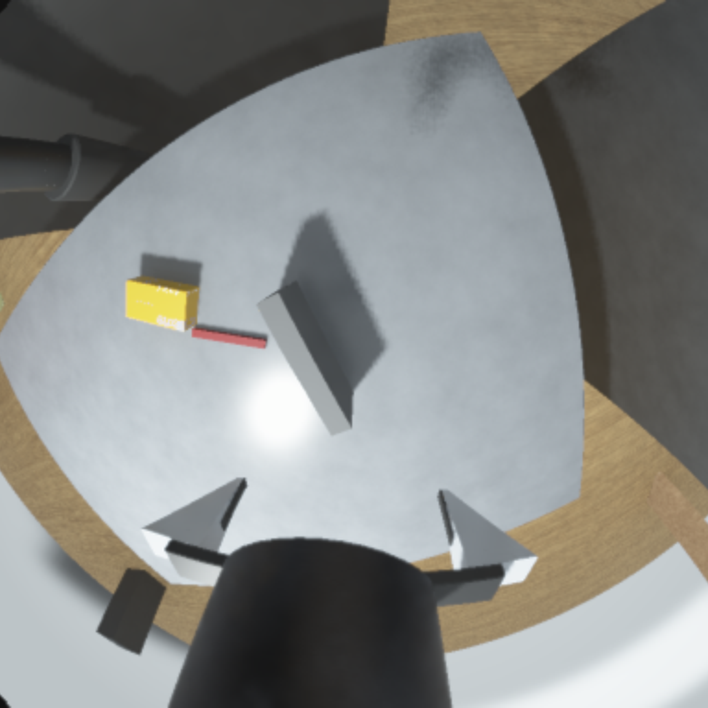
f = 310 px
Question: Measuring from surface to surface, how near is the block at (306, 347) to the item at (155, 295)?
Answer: ~88 mm

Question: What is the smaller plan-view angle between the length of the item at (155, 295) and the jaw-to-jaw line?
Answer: ~12°

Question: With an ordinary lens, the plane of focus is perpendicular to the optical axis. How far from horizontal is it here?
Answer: ~21°

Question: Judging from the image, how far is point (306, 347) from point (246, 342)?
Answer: ~100 mm

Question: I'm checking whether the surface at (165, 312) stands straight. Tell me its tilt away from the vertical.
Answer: ~90°

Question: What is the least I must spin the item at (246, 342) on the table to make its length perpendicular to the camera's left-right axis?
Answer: ~85°

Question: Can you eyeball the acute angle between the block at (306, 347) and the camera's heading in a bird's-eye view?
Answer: ~29°

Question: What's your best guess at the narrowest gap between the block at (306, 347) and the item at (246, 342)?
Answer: ~36 mm

